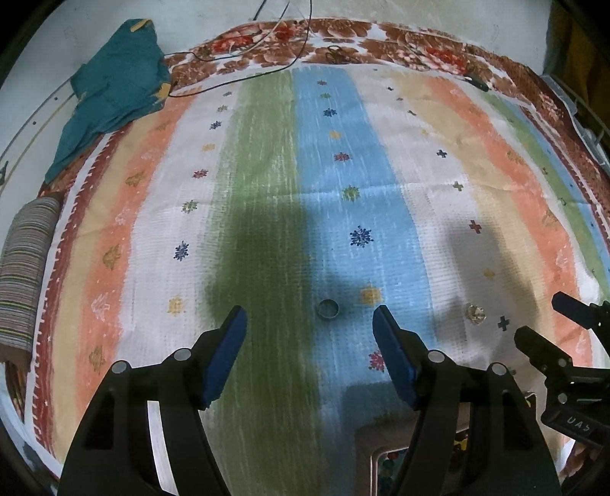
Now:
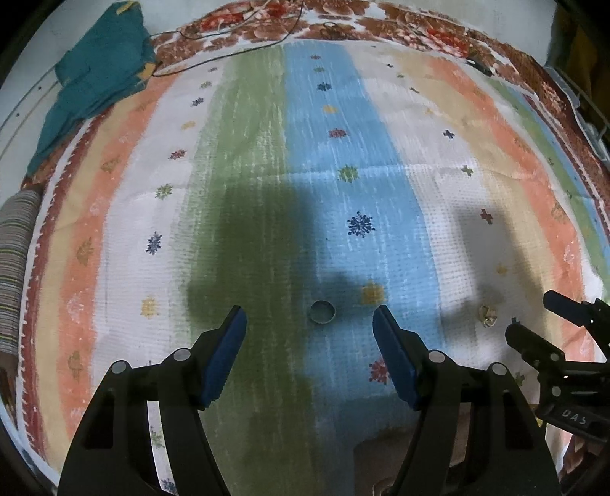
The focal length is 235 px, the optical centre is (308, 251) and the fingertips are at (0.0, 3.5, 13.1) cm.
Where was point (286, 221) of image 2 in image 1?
[297, 234]
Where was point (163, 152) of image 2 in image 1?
[186, 171]
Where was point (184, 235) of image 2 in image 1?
[210, 245]
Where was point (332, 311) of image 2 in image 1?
[336, 308]
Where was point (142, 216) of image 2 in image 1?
[169, 227]
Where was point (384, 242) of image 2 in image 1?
[381, 251]
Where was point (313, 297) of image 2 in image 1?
[320, 297]
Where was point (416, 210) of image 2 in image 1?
[409, 223]
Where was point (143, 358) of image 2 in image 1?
[168, 351]
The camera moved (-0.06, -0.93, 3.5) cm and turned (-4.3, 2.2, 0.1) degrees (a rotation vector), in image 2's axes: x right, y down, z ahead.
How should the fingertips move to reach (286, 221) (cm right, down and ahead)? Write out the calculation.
In image 1: (297, 234)
Lens distortion: small
Without the rotation = (297, 234) rotated by (4.3, -2.2, -0.1) degrees = (288, 216)
Shift in y = 216 − 221 = -5 px, too small to triangulate
Depth by eye ≈ 19.6 cm
Right of the camera = (x − centre x) × depth / focal length = (286 − 308) × 19.6 / 235 = -1.8 cm
Down from the camera = (y − centre y) × depth / focal length = (221 − 251) × 19.6 / 235 = -2.5 cm
From the fingertips = (right, down, depth) − fingertips = (-1.8, -2.5, 19.6) − (0.0, 3.5, 13.1) = (-1.8, -6.0, 6.5) cm
Between the fingers? no
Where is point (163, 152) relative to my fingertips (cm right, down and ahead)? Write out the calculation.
In image 1: (186, 171)
Lens distortion: too large to triangulate
Depth by eye ≈ 23.2 cm
Right of the camera ≈ -18.1 cm
Down from the camera ≈ -12.3 cm
From the fingertips = (right, down, depth) − fingertips = (-18.1, -12.3, 23.2) − (0.0, 3.5, 13.1) = (-18.1, -15.8, 10.1) cm
Between the fingers? no
